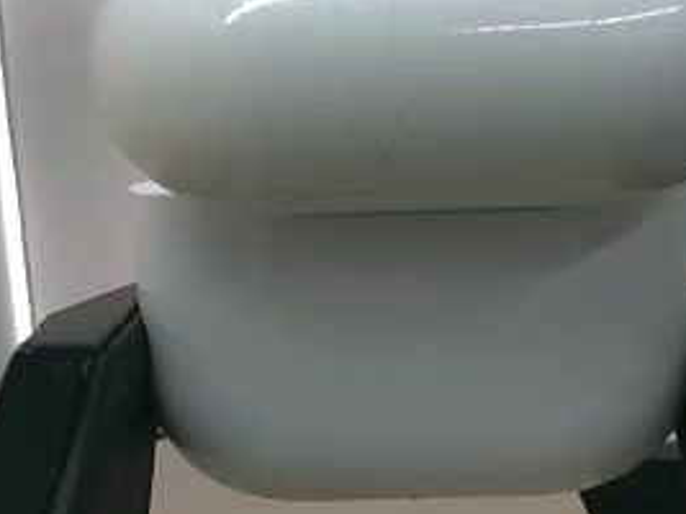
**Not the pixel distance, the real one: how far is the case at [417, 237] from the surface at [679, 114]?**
approximately 2.3 centimetres

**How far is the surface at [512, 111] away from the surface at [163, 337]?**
approximately 3.8 centimetres

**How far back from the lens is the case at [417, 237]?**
approximately 8.4 centimetres

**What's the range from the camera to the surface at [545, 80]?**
approximately 7.0 centimetres

